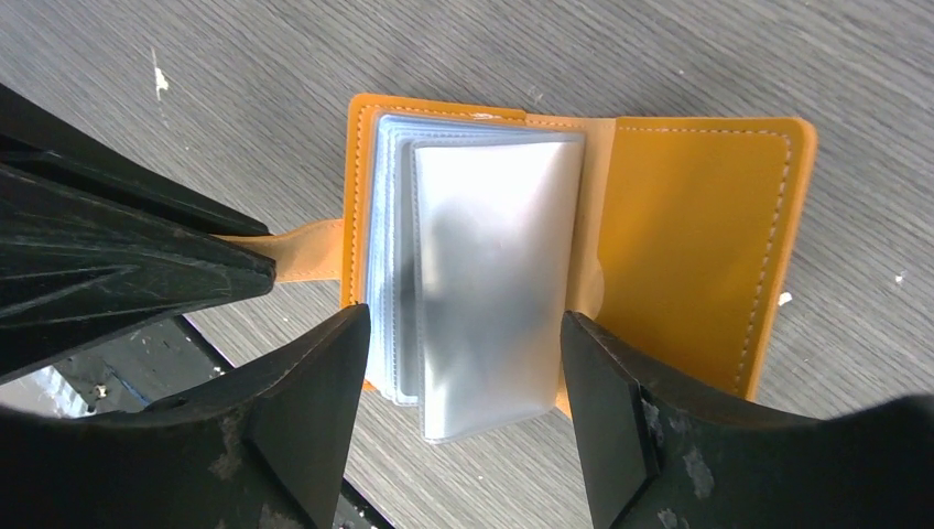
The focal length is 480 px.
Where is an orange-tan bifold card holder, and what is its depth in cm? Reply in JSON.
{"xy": [527, 217], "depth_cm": 14.3}
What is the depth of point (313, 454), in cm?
10.1
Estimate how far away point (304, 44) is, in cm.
19.4
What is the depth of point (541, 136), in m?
0.14
